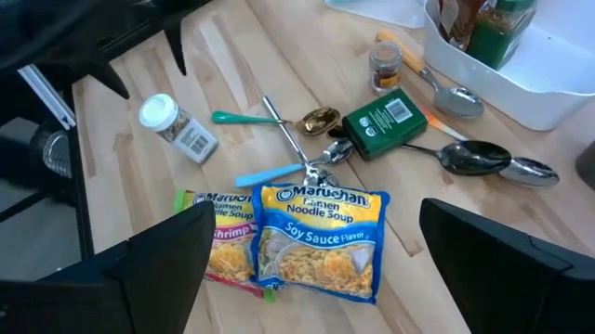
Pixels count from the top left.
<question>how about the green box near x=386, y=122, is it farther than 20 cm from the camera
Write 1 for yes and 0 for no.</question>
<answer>1</answer>
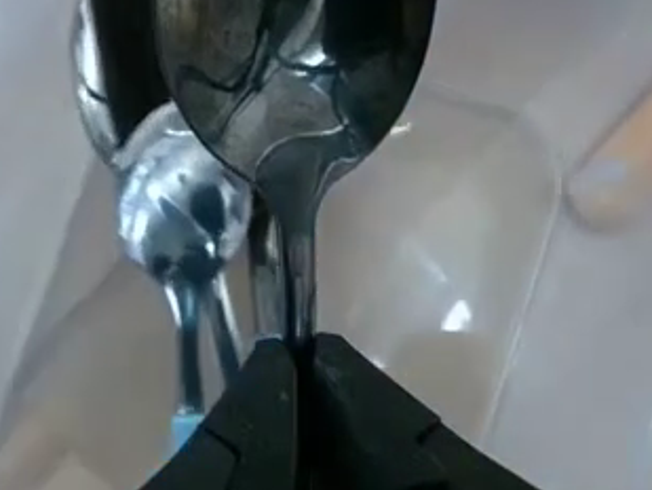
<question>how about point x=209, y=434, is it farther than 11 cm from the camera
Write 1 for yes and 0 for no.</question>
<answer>0</answer>
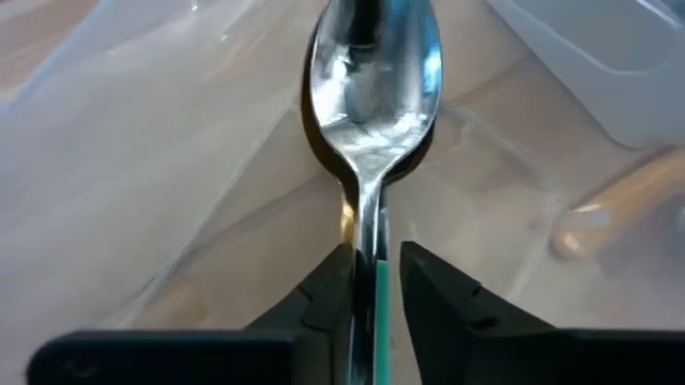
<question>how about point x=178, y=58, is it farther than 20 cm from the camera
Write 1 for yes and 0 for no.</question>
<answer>0</answer>
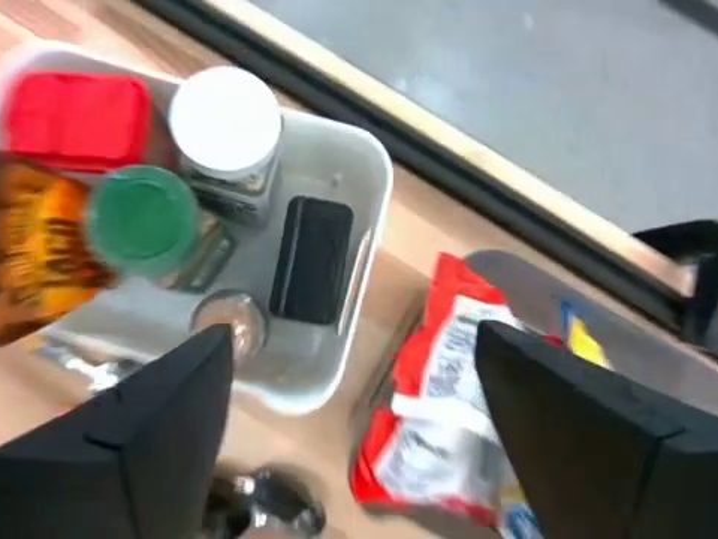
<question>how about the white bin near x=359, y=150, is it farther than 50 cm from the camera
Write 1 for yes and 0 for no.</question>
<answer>0</answer>
